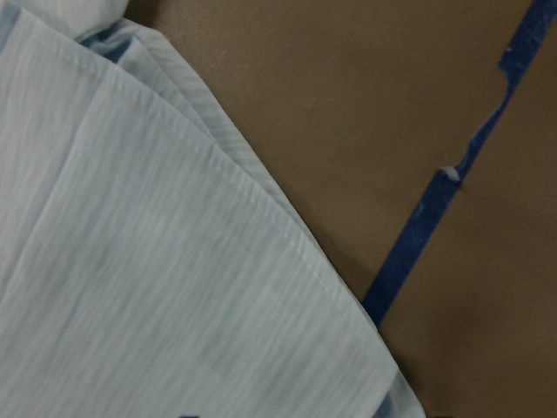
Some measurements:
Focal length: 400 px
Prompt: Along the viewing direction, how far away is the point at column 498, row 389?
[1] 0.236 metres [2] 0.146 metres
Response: [2] 0.146 metres

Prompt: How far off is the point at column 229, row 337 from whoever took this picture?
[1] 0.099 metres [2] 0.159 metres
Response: [2] 0.159 metres

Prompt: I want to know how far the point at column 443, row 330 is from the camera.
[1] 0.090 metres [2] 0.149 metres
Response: [2] 0.149 metres

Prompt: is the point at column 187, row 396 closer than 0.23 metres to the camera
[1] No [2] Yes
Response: [2] Yes

